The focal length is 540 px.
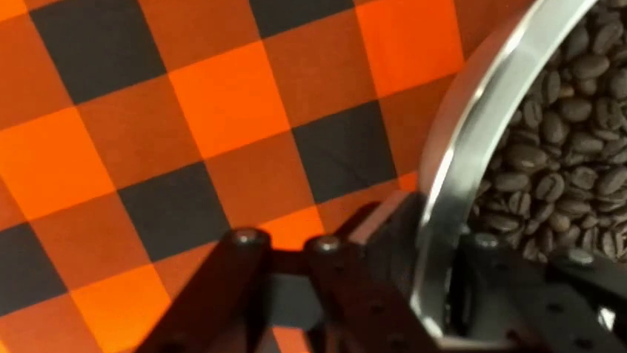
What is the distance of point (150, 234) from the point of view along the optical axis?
0.851 ft

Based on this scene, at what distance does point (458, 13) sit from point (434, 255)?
0.134m

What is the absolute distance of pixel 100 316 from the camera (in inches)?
10.83

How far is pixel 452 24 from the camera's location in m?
0.236

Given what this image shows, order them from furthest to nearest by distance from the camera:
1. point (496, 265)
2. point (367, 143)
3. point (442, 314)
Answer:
point (367, 143) > point (442, 314) > point (496, 265)

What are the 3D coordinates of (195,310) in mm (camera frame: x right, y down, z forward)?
(-22, 25, 102)

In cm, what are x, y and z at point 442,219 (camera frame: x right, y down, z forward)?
(3.3, 1.1, 13.9)

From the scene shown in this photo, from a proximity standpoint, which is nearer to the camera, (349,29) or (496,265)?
(496,265)

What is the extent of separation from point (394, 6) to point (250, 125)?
8.1 centimetres

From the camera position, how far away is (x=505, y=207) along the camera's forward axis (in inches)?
7.89

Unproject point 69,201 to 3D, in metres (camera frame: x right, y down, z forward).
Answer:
(-0.111, 0.011, 0.247)

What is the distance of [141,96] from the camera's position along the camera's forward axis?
0.759 feet

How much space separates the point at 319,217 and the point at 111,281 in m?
0.106

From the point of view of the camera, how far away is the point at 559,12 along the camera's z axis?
127 mm

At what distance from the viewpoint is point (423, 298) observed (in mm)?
144

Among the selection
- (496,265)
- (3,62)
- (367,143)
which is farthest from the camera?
(367,143)

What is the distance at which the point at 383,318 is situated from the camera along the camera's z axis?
0.094m

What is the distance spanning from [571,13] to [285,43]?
127 millimetres

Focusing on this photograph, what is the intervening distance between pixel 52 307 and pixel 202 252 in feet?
0.259

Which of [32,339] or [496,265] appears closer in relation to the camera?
[496,265]

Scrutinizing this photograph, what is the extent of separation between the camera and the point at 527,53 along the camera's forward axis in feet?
0.422

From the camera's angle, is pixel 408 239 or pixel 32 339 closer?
pixel 408 239

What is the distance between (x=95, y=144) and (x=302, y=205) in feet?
0.322
